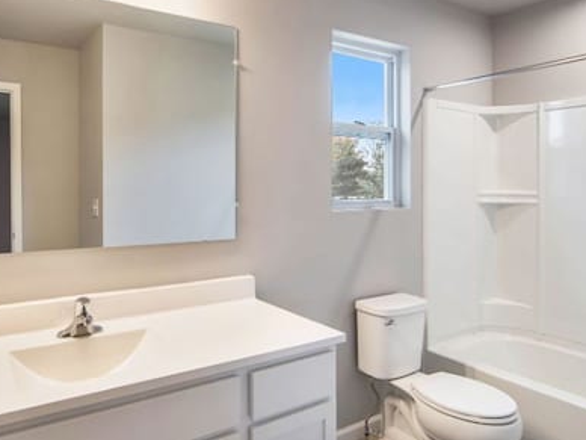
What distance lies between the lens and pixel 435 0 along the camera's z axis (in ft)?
8.80

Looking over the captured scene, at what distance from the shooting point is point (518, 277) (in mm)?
3086

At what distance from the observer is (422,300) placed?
8.01ft

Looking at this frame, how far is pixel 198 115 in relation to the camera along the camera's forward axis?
67.5 inches

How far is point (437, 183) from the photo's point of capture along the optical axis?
2.75 metres

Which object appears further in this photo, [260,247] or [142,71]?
[260,247]

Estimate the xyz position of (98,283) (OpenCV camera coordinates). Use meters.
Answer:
(-0.70, 0.23, 1.50)

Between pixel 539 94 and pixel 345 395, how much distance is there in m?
2.15

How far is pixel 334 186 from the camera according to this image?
2405 mm

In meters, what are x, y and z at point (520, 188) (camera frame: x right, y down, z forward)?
(1.39, -0.21, 3.04)

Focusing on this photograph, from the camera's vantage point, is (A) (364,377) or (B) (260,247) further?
(A) (364,377)

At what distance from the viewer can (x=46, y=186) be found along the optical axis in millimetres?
1353

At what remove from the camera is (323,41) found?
2127mm

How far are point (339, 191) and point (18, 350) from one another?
1.70 m

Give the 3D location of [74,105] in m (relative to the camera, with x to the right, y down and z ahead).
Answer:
(-0.75, -0.39, 1.39)

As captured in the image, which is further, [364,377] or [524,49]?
[524,49]

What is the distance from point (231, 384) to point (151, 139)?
91cm

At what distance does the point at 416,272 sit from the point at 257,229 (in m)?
1.14

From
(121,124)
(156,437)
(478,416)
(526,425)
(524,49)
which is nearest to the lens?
(156,437)

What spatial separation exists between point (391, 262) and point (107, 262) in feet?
5.11

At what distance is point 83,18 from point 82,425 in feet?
4.14

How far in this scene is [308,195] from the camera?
2.11m

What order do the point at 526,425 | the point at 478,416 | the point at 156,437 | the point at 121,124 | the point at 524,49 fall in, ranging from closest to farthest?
the point at 156,437 < the point at 121,124 < the point at 478,416 < the point at 526,425 < the point at 524,49
